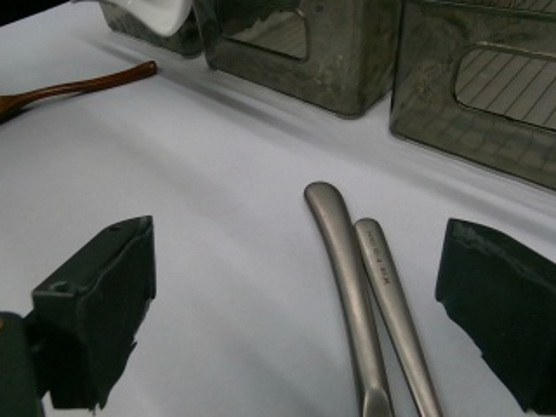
Query: How far from the camera would you say the spot at pixel column 492, row 218 is in m? Just the number.
Result: 0.176
Query: How far is the spot at pixel column 99, row 216 from the spot at pixel column 152, row 153 in m? Just the number.
Result: 0.056
Query: What's the camera's distance to the spot at pixel column 99, row 216 in m? Just the number.
Result: 0.207
Query: Tell me how far into the scene the spot at pixel column 152, row 153 sits, measured from the camera. Report lengths in m. Just the number.
Result: 0.241
Query: The spot at pixel column 473, row 397 to the spot at pixel column 136, row 39, how far in m? Just the number.
Result: 0.401
Query: How much larger is the depth of the spot at pixel column 19, row 195 than that of the spot at pixel column 473, row 397 in m? Just the number.
Result: 0.101
Query: For this photo, is the spot at pixel column 136, row 39 or the spot at pixel column 332, row 138 closer to the camera?
Result: spot at pixel column 332, row 138
Query: What distance separates the spot at pixel column 332, row 138 from the spot at pixel column 492, row 218 in m? Just the number.
Result: 0.096
